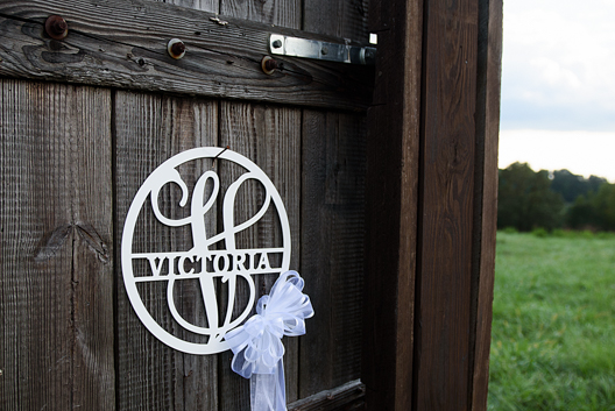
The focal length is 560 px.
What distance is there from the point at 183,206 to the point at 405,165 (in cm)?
56

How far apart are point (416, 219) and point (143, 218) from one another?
684 mm

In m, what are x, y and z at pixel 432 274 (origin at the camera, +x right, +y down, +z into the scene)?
(0.34, 0.18, 1.49)

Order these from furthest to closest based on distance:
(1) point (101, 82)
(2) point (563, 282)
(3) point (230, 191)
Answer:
(2) point (563, 282), (3) point (230, 191), (1) point (101, 82)

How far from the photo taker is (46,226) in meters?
1.09

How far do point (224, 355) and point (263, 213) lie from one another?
36 centimetres

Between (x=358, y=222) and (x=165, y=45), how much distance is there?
2.38 feet

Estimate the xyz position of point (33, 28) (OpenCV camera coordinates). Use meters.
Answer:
(-0.50, -0.32, 1.05)

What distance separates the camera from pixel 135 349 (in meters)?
1.21

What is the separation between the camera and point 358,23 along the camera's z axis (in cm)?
161

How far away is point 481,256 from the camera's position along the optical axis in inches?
63.1

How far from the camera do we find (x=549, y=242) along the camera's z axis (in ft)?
52.0

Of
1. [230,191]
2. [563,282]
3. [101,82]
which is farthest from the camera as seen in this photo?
[563,282]

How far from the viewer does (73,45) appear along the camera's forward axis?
3.58 ft

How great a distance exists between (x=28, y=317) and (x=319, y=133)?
83 cm

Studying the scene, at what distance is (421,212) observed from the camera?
1463mm

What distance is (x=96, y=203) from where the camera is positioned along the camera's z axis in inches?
45.2

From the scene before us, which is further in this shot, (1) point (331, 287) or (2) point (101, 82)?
(1) point (331, 287)

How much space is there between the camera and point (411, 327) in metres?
1.45

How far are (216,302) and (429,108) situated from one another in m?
0.73

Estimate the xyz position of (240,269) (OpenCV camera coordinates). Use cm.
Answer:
(-16, 16, 136)

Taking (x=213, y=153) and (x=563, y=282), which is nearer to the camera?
(x=213, y=153)
